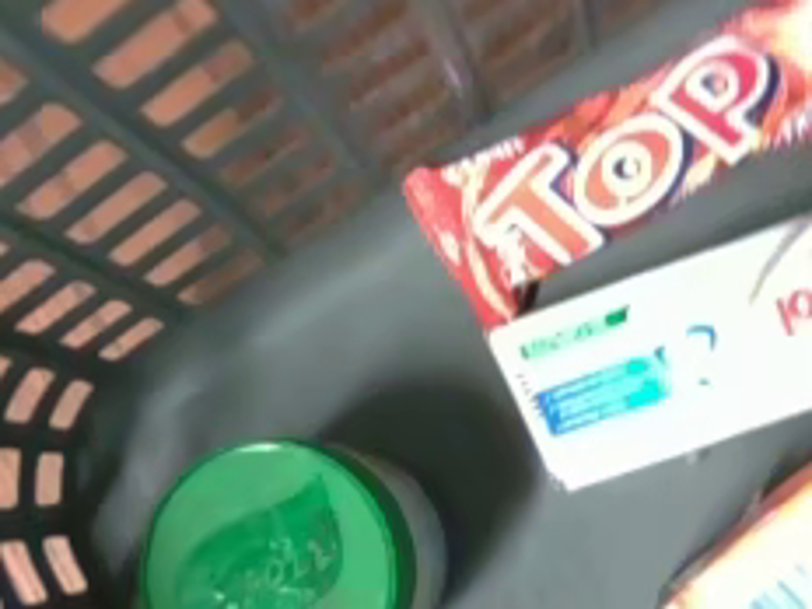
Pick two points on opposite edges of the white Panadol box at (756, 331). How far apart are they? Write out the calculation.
Real size ≈ 4.8 cm
Endpoints: (723, 246), (790, 416)
Apparent size = √((790 − 723)² + (416 − 246)²) = 183 px
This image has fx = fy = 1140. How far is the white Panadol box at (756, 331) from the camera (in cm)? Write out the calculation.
Distance = focal length × real size / apparent size = 1140 × 4.8 / 183 = 29.9 cm
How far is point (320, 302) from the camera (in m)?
0.360
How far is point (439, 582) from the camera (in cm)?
33.6
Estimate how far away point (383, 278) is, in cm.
35.4
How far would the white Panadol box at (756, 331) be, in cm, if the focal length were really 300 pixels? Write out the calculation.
Distance = focal length × real size / apparent size = 300 × 4.8 / 183 = 7.9 cm
